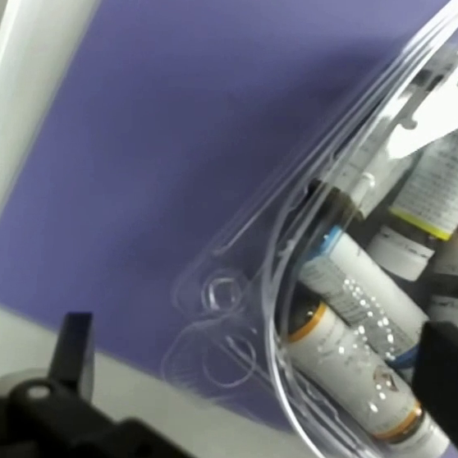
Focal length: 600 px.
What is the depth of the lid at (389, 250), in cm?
21.4
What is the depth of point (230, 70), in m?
0.238
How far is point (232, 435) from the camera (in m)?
0.245
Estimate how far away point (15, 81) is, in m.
0.229
